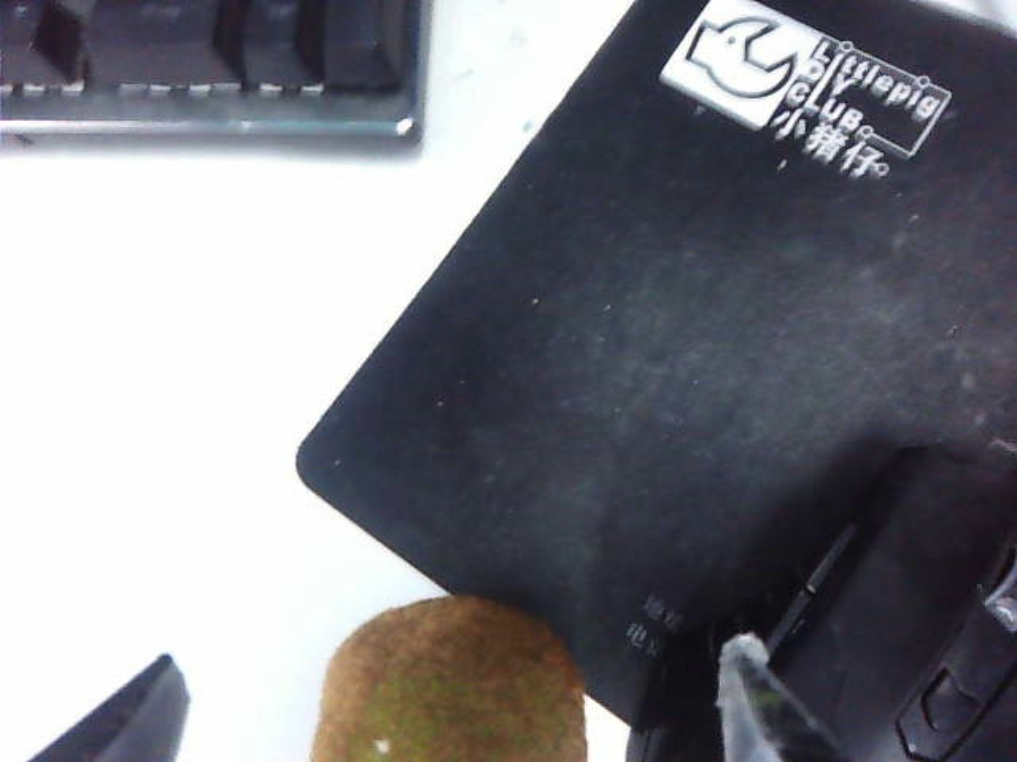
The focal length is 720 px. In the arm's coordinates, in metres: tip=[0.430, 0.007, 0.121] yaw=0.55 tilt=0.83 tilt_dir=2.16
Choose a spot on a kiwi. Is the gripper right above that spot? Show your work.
Kiwi: at (448, 681)
Spot straight below the gripper: (482, 636)
Offset right in the image ≈ -0.005 m
Offset up in the image ≈ -0.008 m
Image right, in the arm's axes = (cos(yaw), sin(yaw)) = (cos(0.55), sin(0.55)) = (0.853, 0.523)
Image up, in the arm's axes = (-sin(yaw), cos(yaw)) = (-0.523, 0.853)
Move = offset right × image right + offset up × image up = -0.005 × (0.853, 0.523) + (-0.008) × (-0.523, 0.853) = (0.000, -0.009) m
New position = tip + move = (0.430, 0.007) + (0.000, -0.009) = (0.430, -0.002) m
Length of the move = √(0.000² + (-0.009)²) = 0.009 m
Lined up (within 0.02 m)? 0.009 < 0.02, so yes
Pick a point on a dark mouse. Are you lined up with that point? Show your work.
Dark mouse: at (908, 635)
Spot straight below the gripper: (482, 636)
Offset right in the image ≈ 0.085 m
Offset up in the image ≈ 0.002 m
Image right, in the arm's axes = (cos(yaw), sin(yaw)) = (cos(0.55), sin(0.55)) = (0.853, 0.523)
Image up, in the arm's axes = (-sin(yaw), cos(yaw)) = (-0.523, 0.853)
Move = offset right × image right + offset up × image up = 0.085 × (0.853, 0.523) + 0.002 × (-0.523, 0.853) = (0.071, 0.046) m
New position = tip + move = (0.430, 0.007) + (0.071, 0.046) = (0.501, 0.053) m
Length of the move = √(0.071² + 0.046²) = 0.085 m
Lined up (within 0.02 m)? 0.085 ≥ 0.02, so no
